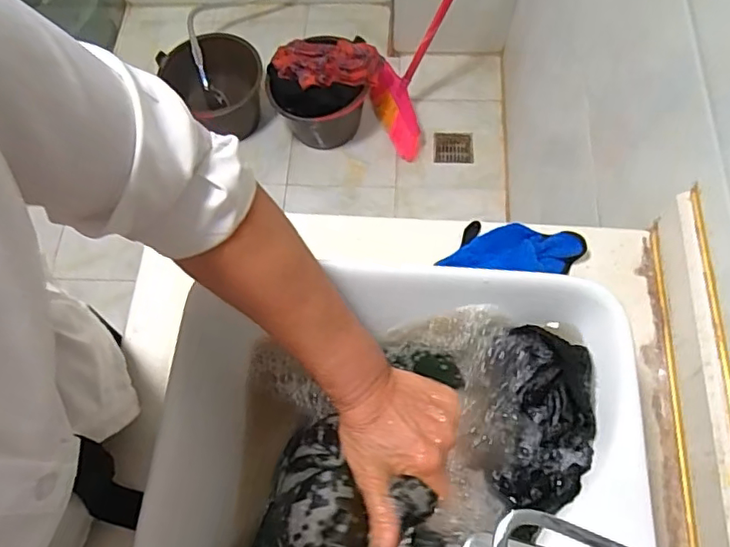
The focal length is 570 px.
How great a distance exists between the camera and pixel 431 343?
500mm

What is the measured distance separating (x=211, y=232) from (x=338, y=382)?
0.15 metres

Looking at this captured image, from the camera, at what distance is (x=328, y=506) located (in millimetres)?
422

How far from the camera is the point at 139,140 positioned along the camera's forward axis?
0.31 m

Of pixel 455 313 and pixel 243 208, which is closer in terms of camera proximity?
pixel 243 208

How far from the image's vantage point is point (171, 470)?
1.717ft

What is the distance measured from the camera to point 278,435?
0.52 m

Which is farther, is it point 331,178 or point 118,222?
point 331,178

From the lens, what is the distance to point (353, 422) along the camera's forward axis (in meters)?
0.45

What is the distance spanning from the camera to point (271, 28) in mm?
1781

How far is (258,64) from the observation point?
4.893 feet

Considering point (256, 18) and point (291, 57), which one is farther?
point (256, 18)

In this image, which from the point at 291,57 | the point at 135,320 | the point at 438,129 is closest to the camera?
the point at 135,320

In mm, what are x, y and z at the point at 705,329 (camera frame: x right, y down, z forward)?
(313, 52, 526)

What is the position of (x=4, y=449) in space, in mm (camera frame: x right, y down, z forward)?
(-156, 76, 243)

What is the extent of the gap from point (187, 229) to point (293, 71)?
1.19 metres

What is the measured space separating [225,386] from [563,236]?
380mm

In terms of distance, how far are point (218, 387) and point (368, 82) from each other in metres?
1.07

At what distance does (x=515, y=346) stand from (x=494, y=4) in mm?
1294

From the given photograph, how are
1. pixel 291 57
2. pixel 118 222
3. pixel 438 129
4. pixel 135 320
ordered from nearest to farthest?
pixel 118 222, pixel 135 320, pixel 291 57, pixel 438 129

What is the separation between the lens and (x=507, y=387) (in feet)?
1.50

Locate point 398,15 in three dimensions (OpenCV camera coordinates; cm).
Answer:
(9.4, -71.7, 157.9)

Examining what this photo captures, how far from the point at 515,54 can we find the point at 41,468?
4.949 feet
